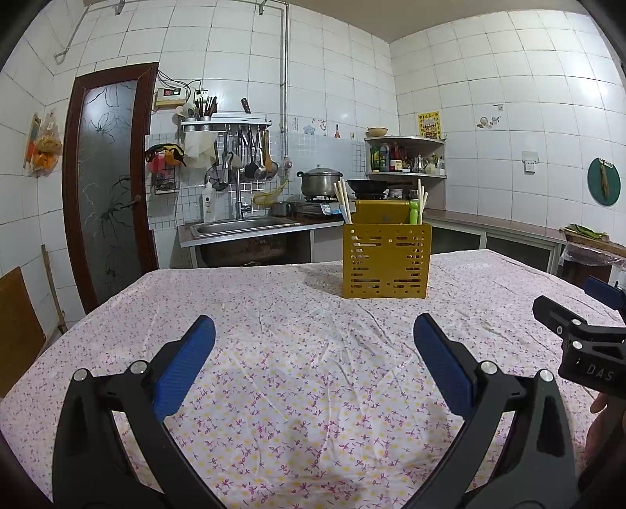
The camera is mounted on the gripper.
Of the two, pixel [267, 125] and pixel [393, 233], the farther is pixel [267, 125].
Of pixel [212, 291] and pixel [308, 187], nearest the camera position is pixel [212, 291].
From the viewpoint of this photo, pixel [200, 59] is 112 centimetres away.
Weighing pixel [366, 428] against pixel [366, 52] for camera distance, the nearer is pixel [366, 428].
